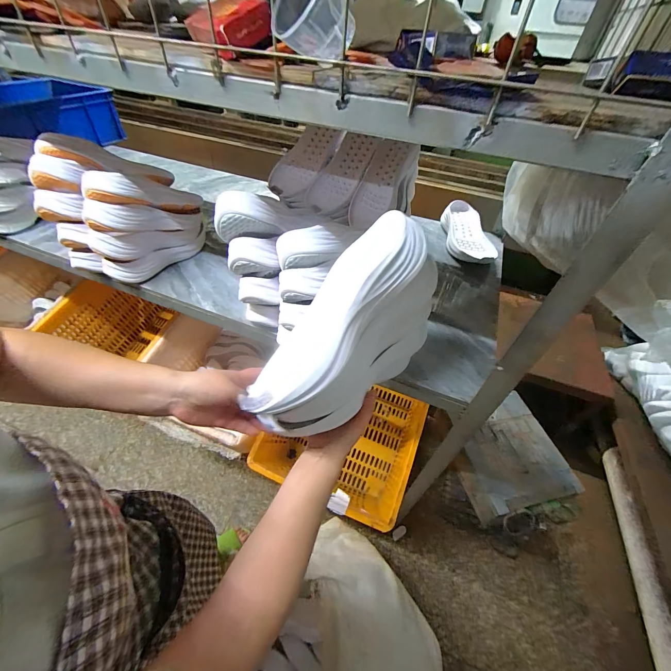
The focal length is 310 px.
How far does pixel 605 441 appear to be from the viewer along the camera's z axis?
1348 mm

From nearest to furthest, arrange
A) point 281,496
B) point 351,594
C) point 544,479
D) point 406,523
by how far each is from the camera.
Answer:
point 281,496 < point 351,594 < point 544,479 < point 406,523

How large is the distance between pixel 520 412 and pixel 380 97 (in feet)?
3.909

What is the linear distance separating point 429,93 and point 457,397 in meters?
0.419

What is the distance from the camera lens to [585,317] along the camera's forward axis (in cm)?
156.2

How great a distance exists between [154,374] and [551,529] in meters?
1.636

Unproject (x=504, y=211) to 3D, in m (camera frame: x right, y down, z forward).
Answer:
(0.453, -0.332, 0.818)

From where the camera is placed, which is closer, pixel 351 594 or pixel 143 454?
pixel 351 594

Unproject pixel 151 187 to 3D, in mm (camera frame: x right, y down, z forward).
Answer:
(-380, -305, 630)

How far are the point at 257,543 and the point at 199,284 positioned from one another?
543mm

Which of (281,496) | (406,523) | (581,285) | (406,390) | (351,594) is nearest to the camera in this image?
(581,285)

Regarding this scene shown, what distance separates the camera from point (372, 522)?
2.746 feet

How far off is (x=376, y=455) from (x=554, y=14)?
221.1 cm

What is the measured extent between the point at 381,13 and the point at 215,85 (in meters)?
0.387

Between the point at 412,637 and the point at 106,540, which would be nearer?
the point at 106,540

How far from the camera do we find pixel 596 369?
58.01 inches

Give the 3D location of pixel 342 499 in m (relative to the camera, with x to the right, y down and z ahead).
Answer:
(0.021, 0.470, 0.877)

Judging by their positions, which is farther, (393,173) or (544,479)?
(544,479)

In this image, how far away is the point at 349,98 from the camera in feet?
0.939

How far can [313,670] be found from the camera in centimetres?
77.5

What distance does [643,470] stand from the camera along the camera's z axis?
1.218m

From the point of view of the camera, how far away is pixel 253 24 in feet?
0.985

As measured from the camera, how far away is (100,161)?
0.627 m
